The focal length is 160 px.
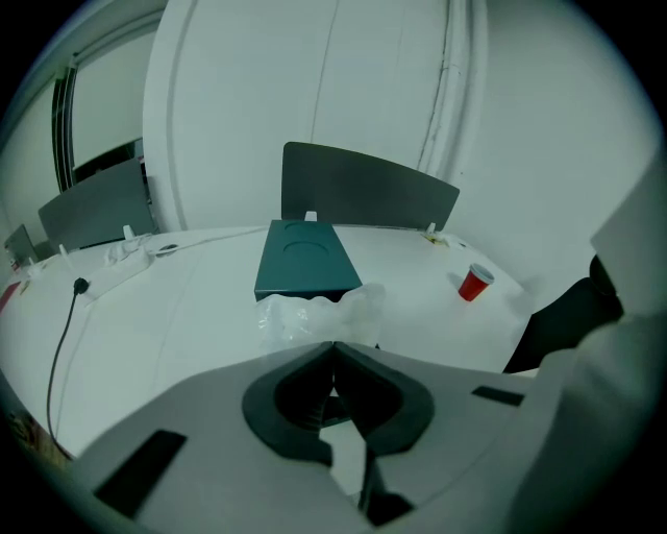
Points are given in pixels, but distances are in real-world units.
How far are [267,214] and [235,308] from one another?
0.417 meters

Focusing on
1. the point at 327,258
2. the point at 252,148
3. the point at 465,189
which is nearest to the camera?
the point at 327,258

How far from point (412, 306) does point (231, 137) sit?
0.681 meters

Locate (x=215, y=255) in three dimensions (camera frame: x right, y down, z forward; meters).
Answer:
(-0.290, -0.028, 0.334)

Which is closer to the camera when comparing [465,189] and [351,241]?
[351,241]

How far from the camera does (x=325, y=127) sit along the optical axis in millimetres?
430

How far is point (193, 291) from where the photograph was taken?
242 millimetres

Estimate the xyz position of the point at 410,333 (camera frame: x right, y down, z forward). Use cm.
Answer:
(13.6, 11.9, 25.1)

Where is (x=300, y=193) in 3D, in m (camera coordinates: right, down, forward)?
(-0.098, -0.220, 0.443)

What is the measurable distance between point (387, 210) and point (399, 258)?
22.4cm

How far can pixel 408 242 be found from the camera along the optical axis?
0.567 m

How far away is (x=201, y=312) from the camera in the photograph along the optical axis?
0.707ft

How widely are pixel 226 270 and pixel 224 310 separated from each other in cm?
10.8

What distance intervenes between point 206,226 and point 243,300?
0.441m

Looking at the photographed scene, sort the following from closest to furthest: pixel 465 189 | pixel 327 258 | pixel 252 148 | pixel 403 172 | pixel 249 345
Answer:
pixel 249 345 < pixel 327 258 < pixel 252 148 < pixel 403 172 < pixel 465 189

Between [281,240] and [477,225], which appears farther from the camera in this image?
[477,225]

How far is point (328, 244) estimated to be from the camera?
1.022ft

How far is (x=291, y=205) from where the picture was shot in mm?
458

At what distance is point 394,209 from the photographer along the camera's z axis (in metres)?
0.577

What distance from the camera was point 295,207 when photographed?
18.29 inches

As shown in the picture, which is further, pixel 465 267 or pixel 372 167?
pixel 465 267

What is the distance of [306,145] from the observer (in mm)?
360

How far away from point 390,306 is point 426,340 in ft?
0.308
